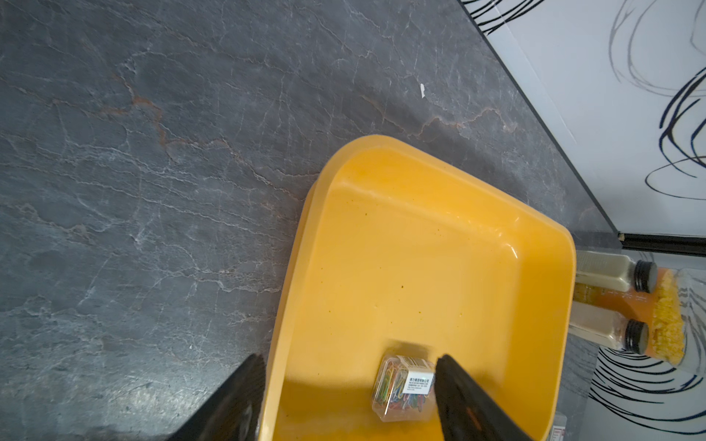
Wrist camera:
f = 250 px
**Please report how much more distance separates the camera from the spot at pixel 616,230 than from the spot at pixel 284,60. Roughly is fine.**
about 40 cm

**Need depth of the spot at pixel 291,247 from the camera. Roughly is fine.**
about 21 cm

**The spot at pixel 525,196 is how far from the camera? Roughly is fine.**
about 38 cm

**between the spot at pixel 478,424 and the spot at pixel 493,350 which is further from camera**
the spot at pixel 493,350

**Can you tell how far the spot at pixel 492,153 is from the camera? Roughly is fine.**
about 33 cm

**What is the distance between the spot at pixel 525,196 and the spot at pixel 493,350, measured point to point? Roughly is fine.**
about 22 cm

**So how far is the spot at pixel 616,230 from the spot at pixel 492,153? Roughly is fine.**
about 54 cm

